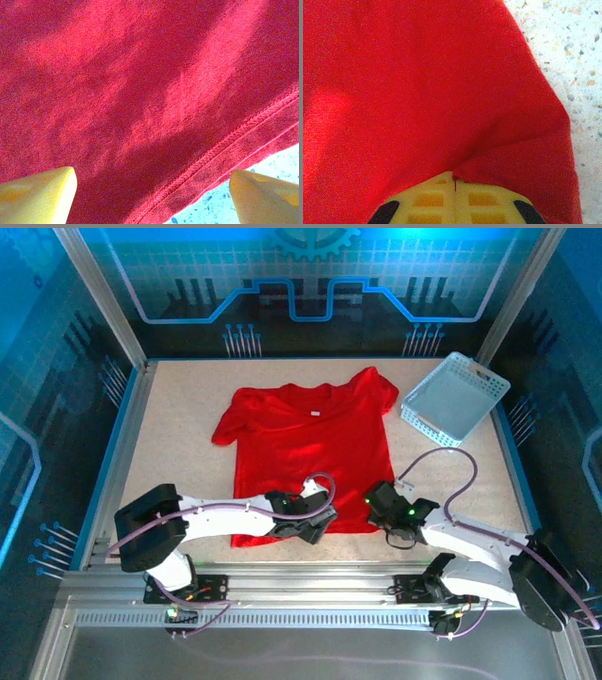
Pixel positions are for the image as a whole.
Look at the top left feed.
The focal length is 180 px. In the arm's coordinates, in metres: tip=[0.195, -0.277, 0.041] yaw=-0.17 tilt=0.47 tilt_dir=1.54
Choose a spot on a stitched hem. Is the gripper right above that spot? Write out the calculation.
Stitched hem: at (224, 144)
Where the gripper would land: (154, 164)
Gap right in the picture ≈ 0.043 m
Gap up in the picture ≈ 0.015 m
Picture right, in the arm's axes = (cos(yaw), sin(yaw)) = (cos(-0.17), sin(-0.17)) = (0.986, -0.169)
Picture up, in the arm's axes = (-sin(yaw), cos(yaw)) = (0.169, 0.986)
Move = gap right · picture right + gap up · picture up = 0.043 · (0.986, -0.169) + 0.015 · (0.169, 0.986) = (0.045, 0.008) m
Target = tip + move = (0.195, -0.277) + (0.045, 0.008) = (0.240, -0.269) m
Distance to move = √(0.045² + 0.008²) = 0.046 m
Lined up (within 0.02 m)? 0.046 ≥ 0.02, so no
